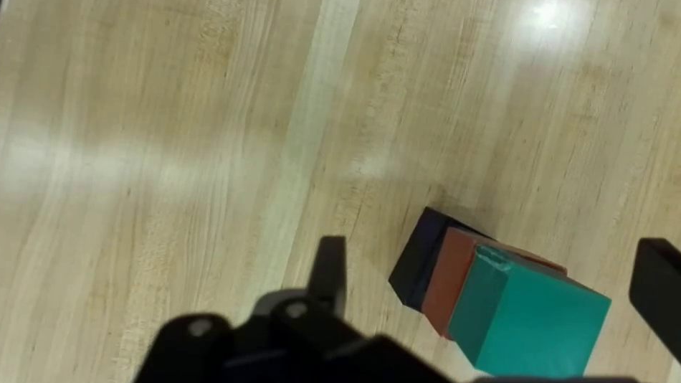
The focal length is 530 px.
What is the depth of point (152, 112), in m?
0.377
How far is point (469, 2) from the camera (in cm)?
40.7
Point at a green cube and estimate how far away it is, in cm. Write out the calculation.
Position in the image: (526, 320)
Edges: (459, 297), (592, 348)
Apparent span = sqrt((592 - 459)**2 + (348 - 297)**2) = 142 px
Actual span ~ 5.9 cm
Depth = focal length * actual span / apparent span = 530 * 5.9 / 142 = 22.0 cm
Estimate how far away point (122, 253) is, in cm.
38.3
